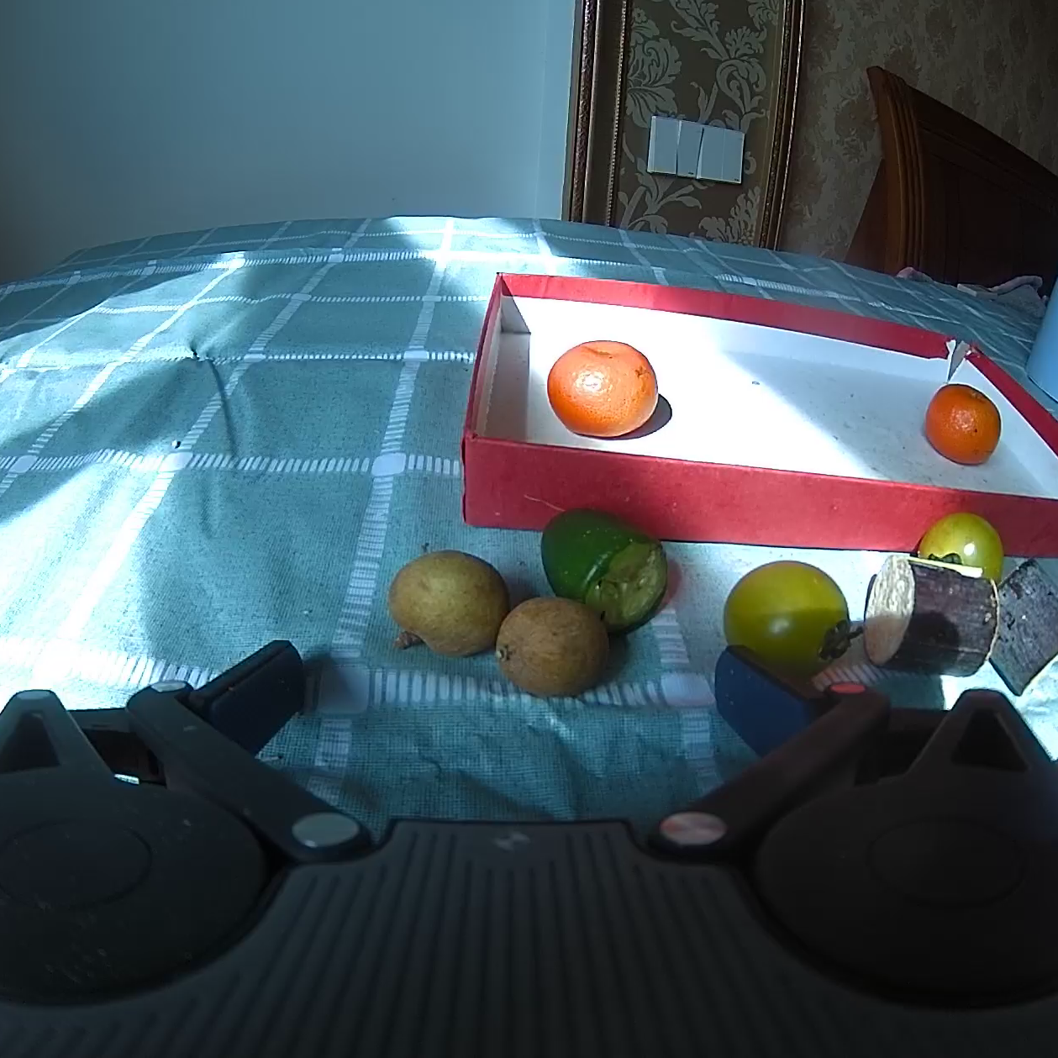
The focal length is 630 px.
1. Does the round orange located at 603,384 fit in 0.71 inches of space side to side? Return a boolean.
False
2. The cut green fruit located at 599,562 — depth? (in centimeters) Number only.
16.1
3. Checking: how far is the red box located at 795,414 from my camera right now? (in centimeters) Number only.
28.9
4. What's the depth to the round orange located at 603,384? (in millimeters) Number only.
236
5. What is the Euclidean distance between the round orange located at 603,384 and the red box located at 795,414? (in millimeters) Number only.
119
